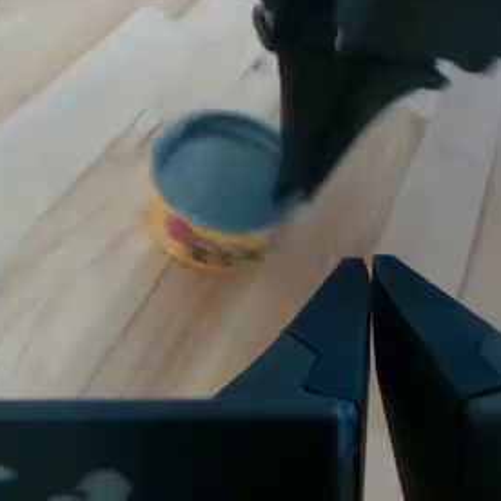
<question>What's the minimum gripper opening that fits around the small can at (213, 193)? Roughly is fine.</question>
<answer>Around 5cm.</answer>
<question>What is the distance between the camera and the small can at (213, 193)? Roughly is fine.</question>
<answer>Around 24cm.</answer>
